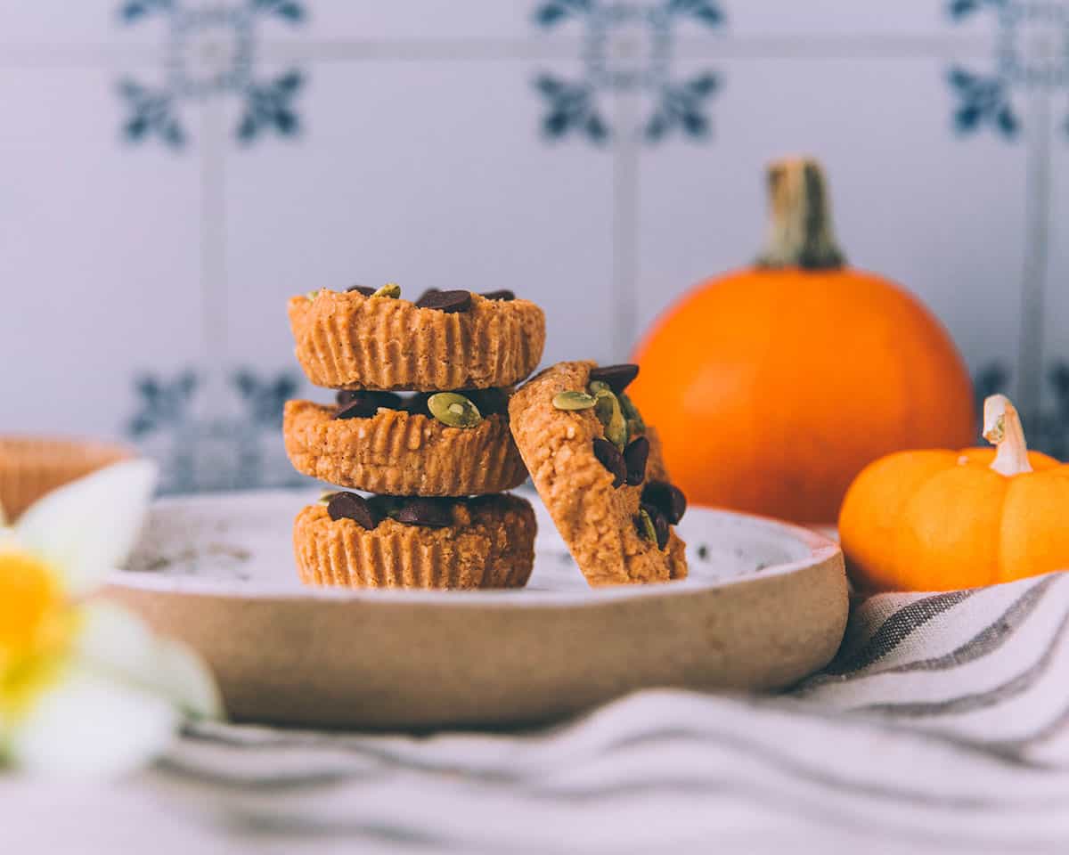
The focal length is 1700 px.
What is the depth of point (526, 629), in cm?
33.4
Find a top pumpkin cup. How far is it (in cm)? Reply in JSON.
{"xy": [416, 341], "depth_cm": 39.4}
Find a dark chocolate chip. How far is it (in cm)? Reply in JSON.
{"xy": [369, 396], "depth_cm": 40.7}
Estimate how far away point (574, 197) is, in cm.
65.9
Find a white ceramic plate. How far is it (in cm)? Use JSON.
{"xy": [476, 635], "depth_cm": 33.3}
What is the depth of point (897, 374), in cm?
54.2
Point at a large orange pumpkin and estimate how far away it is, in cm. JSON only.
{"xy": [795, 370], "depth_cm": 53.8}
